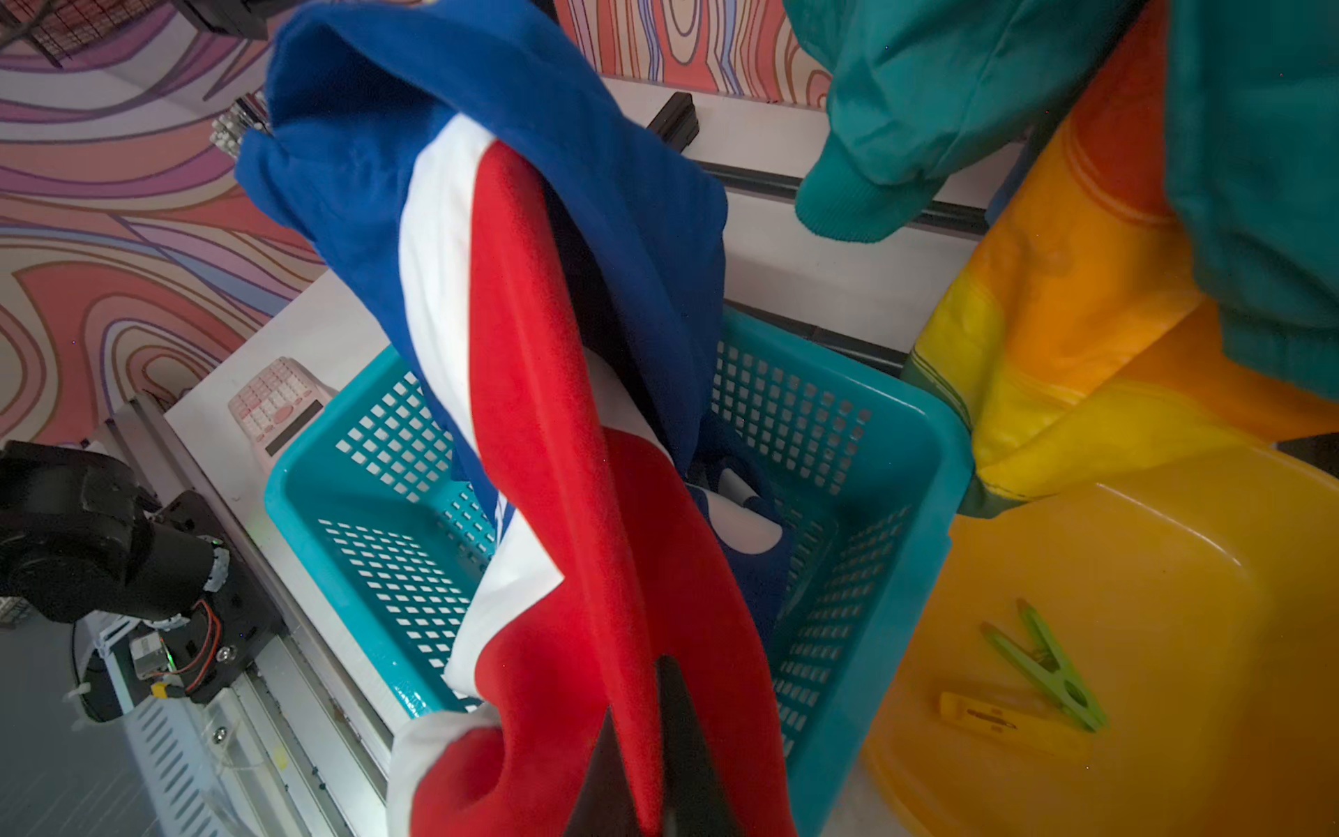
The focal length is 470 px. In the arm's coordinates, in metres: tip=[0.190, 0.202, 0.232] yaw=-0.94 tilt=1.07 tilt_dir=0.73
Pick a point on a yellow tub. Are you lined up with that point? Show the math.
Yellow tub: pixel (1123, 579)
Spot straight below the gripper: (715, 733)
Error right in the picture ≈ 0.242 m
Error up in the picture ≈ 0.071 m
Picture right, in the arm's axes = (cos(yaw), sin(yaw)) = (cos(-0.94), sin(-0.94)) = (0.590, -0.808)
Picture up, in the arm's axes = (-sin(yaw), cos(yaw)) = (0.808, 0.590)
Move = error right * picture right + error up * picture up = 0.242 * (0.590, -0.808) + 0.071 * (0.808, 0.590) = (0.200, -0.154) m
Target = tip + move = (0.190, 0.202) + (0.200, -0.154) = (0.390, 0.048) m
Length of the move = sqrt(0.200^2 + (-0.154)^2) = 0.252 m
Lined up (within 0.02 m)? 0.252 >= 0.02, so no
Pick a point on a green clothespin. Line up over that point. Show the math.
Green clothespin: pixel (1043, 664)
Spot straight below the gripper: (715, 733)
Error right in the picture ≈ 0.184 m
Error up in the picture ≈ 0.030 m
Picture right, in the arm's axes = (cos(yaw), sin(yaw)) = (cos(-0.94), sin(-0.94)) = (0.590, -0.808)
Picture up, in the arm's axes = (-sin(yaw), cos(yaw)) = (0.808, 0.590)
Move = error right * picture right + error up * picture up = 0.184 * (0.590, -0.808) + 0.030 * (0.808, 0.590) = (0.133, -0.131) m
Target = tip + move = (0.190, 0.202) + (0.133, -0.131) = (0.323, 0.071) m
Length of the move = sqrt(0.133^2 + (-0.131)^2) = 0.187 m
Lined up already (within 0.02 m)? 0.187 >= 0.02, so no
